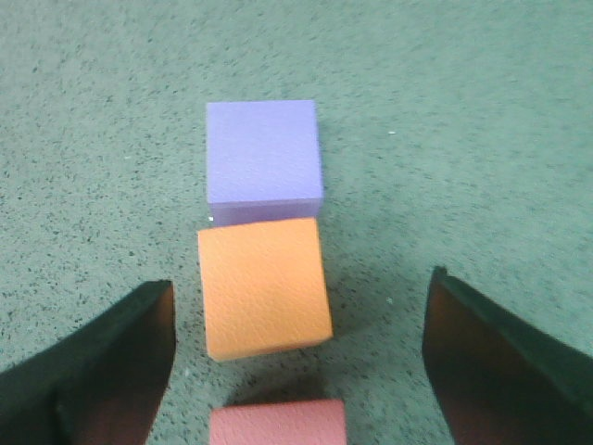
Prompt: Camera distance of the surface at column 100, row 125 in cm?
Response: Its depth is about 31.2 cm.

Prompt: Distance of the surface at column 574, row 212 from the lens in cm?
Response: I'd say 30.7 cm.

Prompt: Checking: how far is the surface at column 34, row 378 from my camera right now in cm?
Response: Its depth is about 6.7 cm.

Prompt: Are the camera and the surface at column 475, row 252 separated by more than 40 cm?
Response: no

Prompt: If I'm looking through this camera, how far away is the surface at column 282, row 342 in cm?
Response: About 20.7 cm.

Prompt: ok so the surface at column 274, row 292 and the surface at column 26, row 382, which one is further away from the camera in this shot
Response: The surface at column 274, row 292, it's more distant.

Prompt: What's the spatial distance between the surface at column 574, row 212 and the surface at column 100, row 125 in cm?
Response: It comes to 32.6 cm.

